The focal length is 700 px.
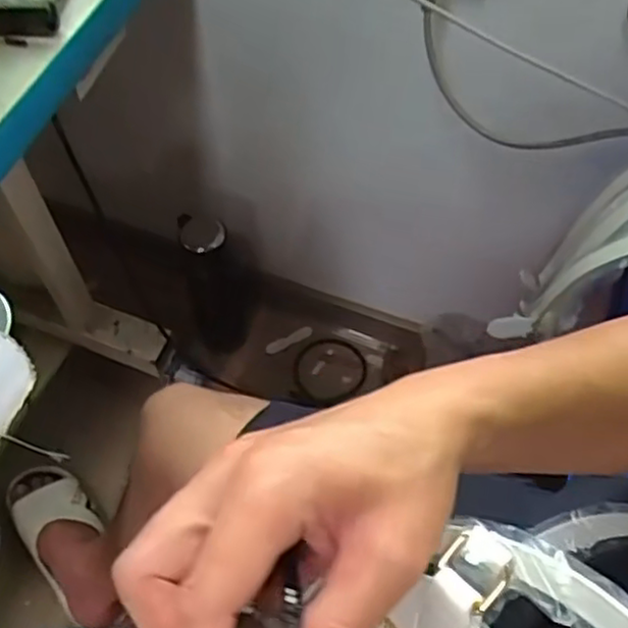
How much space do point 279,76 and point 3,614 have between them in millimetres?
825

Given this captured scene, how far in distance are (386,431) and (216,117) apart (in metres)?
0.727

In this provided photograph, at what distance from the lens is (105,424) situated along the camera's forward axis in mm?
1134

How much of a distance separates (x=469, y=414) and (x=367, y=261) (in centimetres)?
78.5

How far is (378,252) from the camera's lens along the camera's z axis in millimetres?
1031

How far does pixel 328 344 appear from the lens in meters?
1.211

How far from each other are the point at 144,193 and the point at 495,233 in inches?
20.75

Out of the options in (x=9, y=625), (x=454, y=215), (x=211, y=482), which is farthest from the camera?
(x=9, y=625)

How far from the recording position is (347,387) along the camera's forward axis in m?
1.175

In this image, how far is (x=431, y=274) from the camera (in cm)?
101.4

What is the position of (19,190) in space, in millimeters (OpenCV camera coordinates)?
(-340, -143, 798)

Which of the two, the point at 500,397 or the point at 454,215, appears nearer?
the point at 500,397

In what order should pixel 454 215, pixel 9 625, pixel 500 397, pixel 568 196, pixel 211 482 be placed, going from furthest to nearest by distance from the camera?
pixel 9 625 → pixel 454 215 → pixel 568 196 → pixel 500 397 → pixel 211 482

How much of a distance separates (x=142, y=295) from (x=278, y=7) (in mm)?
568

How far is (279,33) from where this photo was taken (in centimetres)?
71.5

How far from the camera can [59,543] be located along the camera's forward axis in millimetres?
930

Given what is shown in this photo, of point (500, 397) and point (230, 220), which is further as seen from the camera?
point (230, 220)

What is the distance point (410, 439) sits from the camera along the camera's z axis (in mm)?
264

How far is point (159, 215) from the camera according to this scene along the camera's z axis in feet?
3.595

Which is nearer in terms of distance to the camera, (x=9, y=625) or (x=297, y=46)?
(x=297, y=46)

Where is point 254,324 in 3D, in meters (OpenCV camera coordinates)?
(-0.103, 0.018, 1.207)

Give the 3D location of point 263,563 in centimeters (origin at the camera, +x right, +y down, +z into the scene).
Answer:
(-1.6, 8.0, 22.6)

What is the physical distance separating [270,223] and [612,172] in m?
0.517
